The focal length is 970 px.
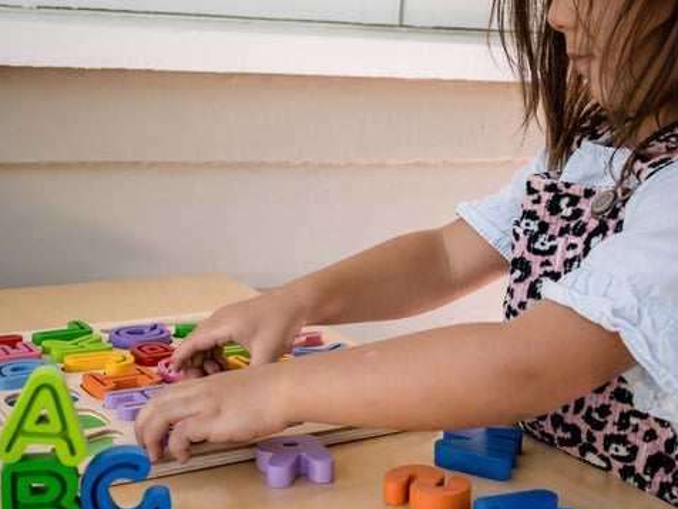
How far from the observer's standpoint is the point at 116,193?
123 centimetres

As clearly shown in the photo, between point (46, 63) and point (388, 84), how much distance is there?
48cm

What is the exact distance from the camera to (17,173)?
117 centimetres

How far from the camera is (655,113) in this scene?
808 mm

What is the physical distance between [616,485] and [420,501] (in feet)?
0.49

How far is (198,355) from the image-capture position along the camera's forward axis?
806 millimetres

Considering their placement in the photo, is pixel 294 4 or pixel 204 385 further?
pixel 294 4

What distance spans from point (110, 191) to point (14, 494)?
741 millimetres

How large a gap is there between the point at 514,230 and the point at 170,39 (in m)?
0.50

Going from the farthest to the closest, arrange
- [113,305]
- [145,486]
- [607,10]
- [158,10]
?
[158,10] → [113,305] → [607,10] → [145,486]

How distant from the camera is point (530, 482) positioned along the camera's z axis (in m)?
0.65

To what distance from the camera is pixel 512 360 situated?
2.09ft

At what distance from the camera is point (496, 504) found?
58 centimetres

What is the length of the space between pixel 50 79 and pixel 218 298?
333 millimetres

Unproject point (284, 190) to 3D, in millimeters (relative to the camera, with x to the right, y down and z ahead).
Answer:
(-76, -88, 1329)

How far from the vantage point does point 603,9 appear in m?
0.74

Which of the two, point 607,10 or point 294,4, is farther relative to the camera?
point 294,4

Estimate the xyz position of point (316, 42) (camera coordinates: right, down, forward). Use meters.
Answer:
(-0.03, -0.27, 1.24)

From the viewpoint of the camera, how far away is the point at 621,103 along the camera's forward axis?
2.51 ft

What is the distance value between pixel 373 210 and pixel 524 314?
2.49 ft

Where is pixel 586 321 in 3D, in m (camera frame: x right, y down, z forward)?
(0.16, 0.04, 0.64)

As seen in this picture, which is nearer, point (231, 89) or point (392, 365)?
point (392, 365)

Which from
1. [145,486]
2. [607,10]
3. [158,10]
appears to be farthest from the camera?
[158,10]
